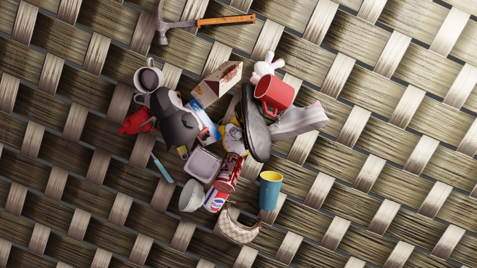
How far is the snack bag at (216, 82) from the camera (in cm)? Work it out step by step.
Opposite edges: (197, 100), (242, 61)
Physical size ≈ 17.8 cm
Size in pixels = √((242 - 197)² + (100 - 61)²) = 60 px
Focal length ≈ 340 px
Distance = focal length · physical size / size in pixels = 340 · 17.8 / 60 = 100.9 cm
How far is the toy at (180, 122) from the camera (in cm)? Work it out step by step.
Opposite edges: (162, 86), (188, 143)
Physical size ≈ 18.9 cm
Size in pixels = √((188 - 162)² + (143 - 86)²) = 63 px
Distance = focal length · physical size / size in pixels = 340 · 18.9 / 63 = 102.0 cm
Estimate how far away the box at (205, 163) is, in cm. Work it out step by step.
Opposite edges: (189, 156), (217, 173)
Physical size ≈ 10.6 cm
Size in pixels = √((217 - 189)² + (173 - 156)²) = 33 px
Distance = focal length · physical size / size in pixels = 340 · 10.6 / 33 = 109.2 cm
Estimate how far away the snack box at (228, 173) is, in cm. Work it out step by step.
Opposite edges: (235, 152), (221, 192)
Physical size ≈ 13.7 cm
Size in pixels = √((235 - 221)² + (192 - 152)²) = 42 px
Distance = focal length · physical size / size in pixels = 340 · 13.7 / 42 = 110.9 cm
